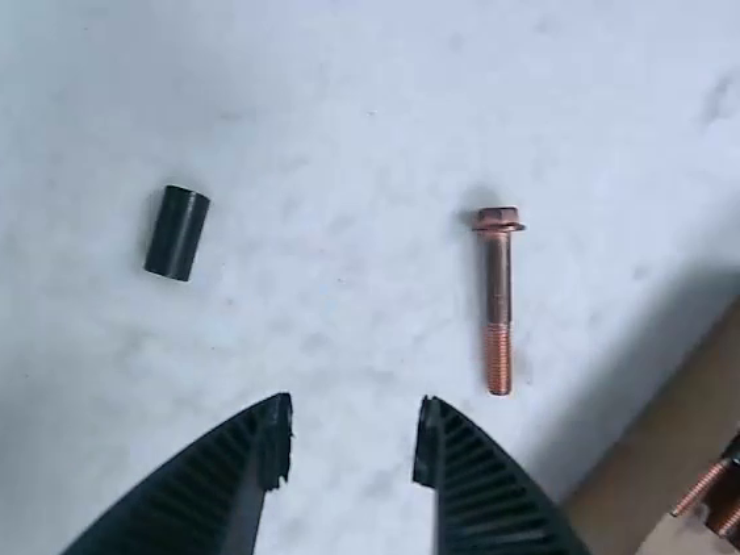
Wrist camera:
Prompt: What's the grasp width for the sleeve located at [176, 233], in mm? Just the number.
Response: 16

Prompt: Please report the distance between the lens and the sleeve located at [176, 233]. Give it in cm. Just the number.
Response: 21.4

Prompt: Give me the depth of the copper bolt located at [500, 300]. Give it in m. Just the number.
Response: 0.222

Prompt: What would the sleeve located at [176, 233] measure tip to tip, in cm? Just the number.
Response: 3.2

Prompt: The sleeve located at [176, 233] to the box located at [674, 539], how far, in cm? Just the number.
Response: 22.9

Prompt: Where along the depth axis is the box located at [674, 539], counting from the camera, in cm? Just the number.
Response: 23.8

